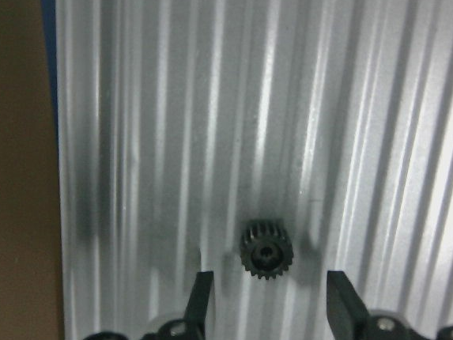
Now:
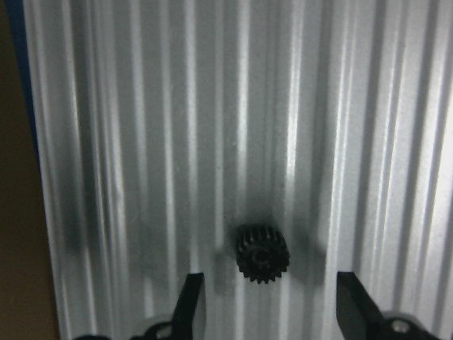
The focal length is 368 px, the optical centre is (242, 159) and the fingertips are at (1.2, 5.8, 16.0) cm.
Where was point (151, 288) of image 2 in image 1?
[157, 284]
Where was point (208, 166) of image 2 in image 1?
[227, 137]
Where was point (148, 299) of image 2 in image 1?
[153, 295]
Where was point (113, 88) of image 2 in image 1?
[137, 50]
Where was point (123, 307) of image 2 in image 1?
[128, 305]
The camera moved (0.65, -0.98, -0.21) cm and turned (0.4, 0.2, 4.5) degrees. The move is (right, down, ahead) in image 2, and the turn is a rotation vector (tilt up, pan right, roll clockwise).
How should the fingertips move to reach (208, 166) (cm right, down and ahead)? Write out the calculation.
In image 1: (227, 137)
Lens distortion: small
With the camera's turn undone = (227, 137) rotated by (-0.4, -0.2, -4.5) degrees = (224, 141)
Disparity in y = 141 - 166 = -25 px
Pixels from centre = 141 - 159 = -18 px
Depth = (focal length * move down - pixels from centre * move ahead) / disparity = (368 * (-0.98) - (-18) * (-0.21)) / (-25) = (-360.64 - 3.78) / (-25) = -364.42 / (-25) = 14.6 cm
Right of the camera = (x - centre x) * depth / focal length = (208 - 242) * 14.6 / 368 = -1.3 cm
Down from the camera = (y - centre y) * depth / focal length = (166 - 159) * 14.6 / 368 = 0.3 cm
Offset = (right, down, depth) - fingertips = (-1.3, 0.3, 14.6) - (1.2, 5.8, 16.0) = (-2.5, -5.5, -1.4) cm
Is that point where the fingertips would close? no
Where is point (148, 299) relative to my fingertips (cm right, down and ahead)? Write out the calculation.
In image 1: (153, 295)
Lens distortion: small
With the camera's turn undone = (153, 295) rotated by (-0.4, -0.2, -4.5) degrees = (162, 305)
Disparity in x = 162 - 148 = 14 px
Pixels from centre = 162 - 242 = -80 px
Depth = (focal length * move right - pixels from centre * move ahead) / disparity = (368 * 0.65 - (-80) * (-0.21)) / 14 = (239.2 - 16.8) / 14 = 222.4 / 14 = 15.9 cm
Right of the camera = (x - centre x) * depth / focal length = (148 - 242) * 15.9 / 368 = -4.1 cm
Down from the camera = (y - centre y) * depth / focal length = (299 - 159) * 15.9 / 368 = 6.0 cm
Offset = (right, down, depth) - fingertips = (-4.1, 6.0, 15.9) - (1.2, 5.8, 16.0) = (-5.3, 0.2, -0.1) cm
Is that point where the fingertips would close? no
